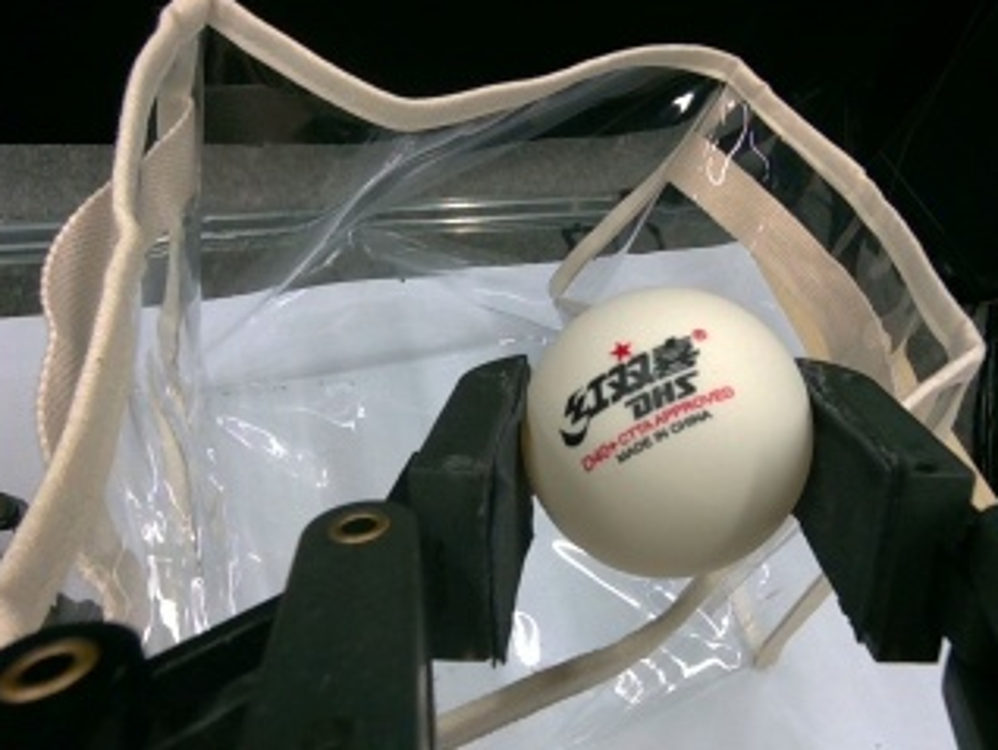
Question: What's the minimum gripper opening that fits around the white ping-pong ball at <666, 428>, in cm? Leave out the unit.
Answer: 3.8

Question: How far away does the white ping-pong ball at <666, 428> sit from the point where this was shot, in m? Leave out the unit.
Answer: 0.084

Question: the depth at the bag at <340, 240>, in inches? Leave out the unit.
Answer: 11.6

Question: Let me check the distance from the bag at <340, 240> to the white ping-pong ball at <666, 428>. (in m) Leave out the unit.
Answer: 0.251

